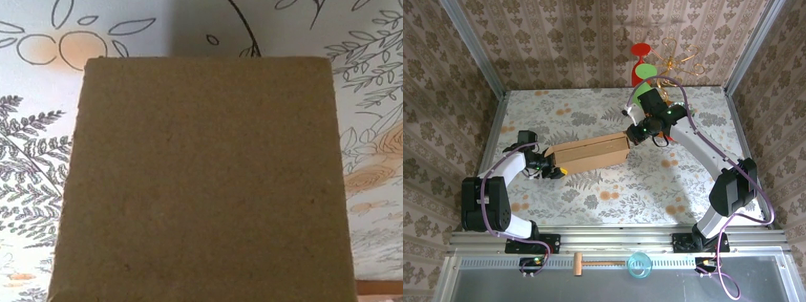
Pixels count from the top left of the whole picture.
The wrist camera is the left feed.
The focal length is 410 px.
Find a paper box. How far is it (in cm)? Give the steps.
Location: (194, 258)
Opposite edges: (55, 252), (350, 252)
Size in pixels = 350 - 55 = 295 px
Actual size ≈ 5.1 cm
Distance = focal length × actual size / size in pixels = 410 × 5.1 / 295 = 7.1 cm
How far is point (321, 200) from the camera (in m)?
0.07
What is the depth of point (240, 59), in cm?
8.0
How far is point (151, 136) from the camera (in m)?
0.08
